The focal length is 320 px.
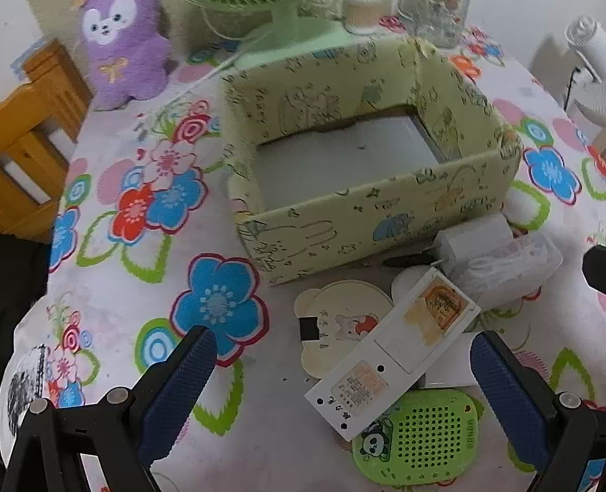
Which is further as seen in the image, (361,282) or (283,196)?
(283,196)

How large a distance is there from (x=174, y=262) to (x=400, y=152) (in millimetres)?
237

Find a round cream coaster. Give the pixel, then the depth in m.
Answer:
(339, 323), 0.227 m

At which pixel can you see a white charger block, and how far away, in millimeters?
(475, 242), 204 millimeters

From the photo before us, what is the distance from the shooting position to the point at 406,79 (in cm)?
27.0

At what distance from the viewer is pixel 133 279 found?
27.0cm

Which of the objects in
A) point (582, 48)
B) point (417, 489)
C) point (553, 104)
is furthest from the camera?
point (582, 48)

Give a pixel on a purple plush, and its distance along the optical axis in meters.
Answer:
(123, 31), 0.305 meters

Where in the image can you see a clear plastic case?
(507, 271)

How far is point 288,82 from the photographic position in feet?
0.82

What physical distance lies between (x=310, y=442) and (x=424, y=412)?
0.08 m

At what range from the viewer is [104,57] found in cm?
32.0

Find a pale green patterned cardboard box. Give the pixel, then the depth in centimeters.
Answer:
(376, 219), 19.4 centimeters

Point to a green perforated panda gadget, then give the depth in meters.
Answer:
[418,441], 0.183 meters

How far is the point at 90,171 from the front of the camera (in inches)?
13.65

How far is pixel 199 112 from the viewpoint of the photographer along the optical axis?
0.36 metres

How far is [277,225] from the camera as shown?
0.572ft

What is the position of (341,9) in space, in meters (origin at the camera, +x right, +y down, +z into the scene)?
(0.049, -0.379, 0.409)

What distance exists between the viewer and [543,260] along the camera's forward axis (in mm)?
188

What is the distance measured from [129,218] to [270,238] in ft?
0.67

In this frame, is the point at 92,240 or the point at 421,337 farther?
the point at 92,240

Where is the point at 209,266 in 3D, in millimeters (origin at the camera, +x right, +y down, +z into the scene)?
(-81, 18, 268)

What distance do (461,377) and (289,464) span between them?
0.14m
